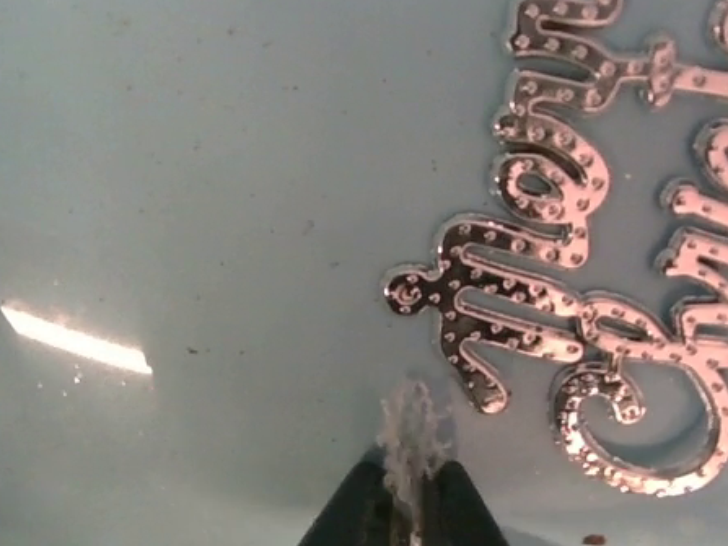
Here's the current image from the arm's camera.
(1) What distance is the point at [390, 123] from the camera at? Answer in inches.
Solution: Roughly 3.0 inches from the viewpoint.
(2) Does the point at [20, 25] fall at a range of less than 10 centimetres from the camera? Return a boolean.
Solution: true
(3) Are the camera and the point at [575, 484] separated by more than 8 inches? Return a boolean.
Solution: false
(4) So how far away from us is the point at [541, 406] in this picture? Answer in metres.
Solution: Somewhere near 0.091 metres.
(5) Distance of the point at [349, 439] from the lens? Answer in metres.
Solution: 0.092 metres, roughly.
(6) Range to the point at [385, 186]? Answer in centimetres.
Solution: Approximately 7.9 centimetres.
